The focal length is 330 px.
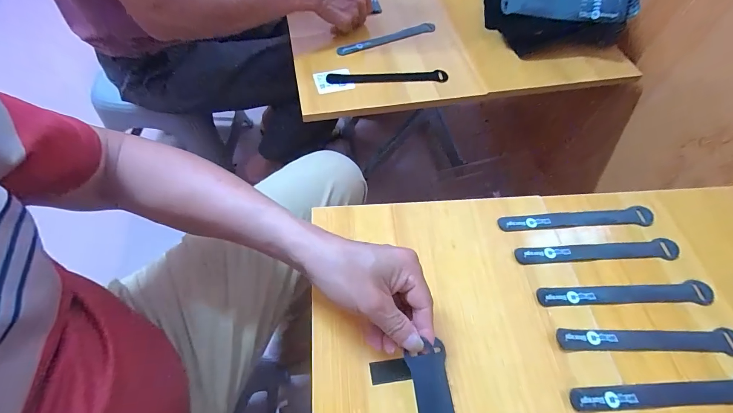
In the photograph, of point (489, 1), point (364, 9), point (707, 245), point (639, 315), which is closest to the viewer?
point (639, 315)

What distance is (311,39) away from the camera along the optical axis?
61.1 cm

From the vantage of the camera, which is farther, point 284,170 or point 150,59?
point 150,59

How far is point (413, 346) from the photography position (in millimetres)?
283

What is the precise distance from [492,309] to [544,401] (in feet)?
0.296

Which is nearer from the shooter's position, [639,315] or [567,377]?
[567,377]

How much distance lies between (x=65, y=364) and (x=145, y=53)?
568 millimetres

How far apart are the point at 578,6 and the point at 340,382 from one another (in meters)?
0.687

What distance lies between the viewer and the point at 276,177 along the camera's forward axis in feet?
1.597

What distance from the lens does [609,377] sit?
321 mm

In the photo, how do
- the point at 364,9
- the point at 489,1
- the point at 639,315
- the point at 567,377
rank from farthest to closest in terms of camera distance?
the point at 489,1, the point at 364,9, the point at 639,315, the point at 567,377

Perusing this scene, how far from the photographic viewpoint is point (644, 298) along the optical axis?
0.367 metres

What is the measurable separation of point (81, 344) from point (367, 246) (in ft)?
0.741

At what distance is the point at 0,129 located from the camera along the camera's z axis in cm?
22.3

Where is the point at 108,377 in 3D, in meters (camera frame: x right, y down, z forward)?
(-0.200, 0.132, 0.255)

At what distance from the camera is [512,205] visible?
1.379 feet

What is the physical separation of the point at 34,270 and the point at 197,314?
0.665 ft

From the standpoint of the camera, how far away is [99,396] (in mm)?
244

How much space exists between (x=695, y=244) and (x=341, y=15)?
0.602 meters

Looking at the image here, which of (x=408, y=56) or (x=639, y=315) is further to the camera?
(x=408, y=56)

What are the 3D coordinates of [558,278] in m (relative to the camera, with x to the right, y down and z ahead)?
(0.217, 0.082, 0.373)

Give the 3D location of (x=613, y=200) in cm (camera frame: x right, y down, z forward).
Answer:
(32.5, -0.8, 43.5)

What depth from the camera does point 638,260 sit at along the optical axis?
0.391m
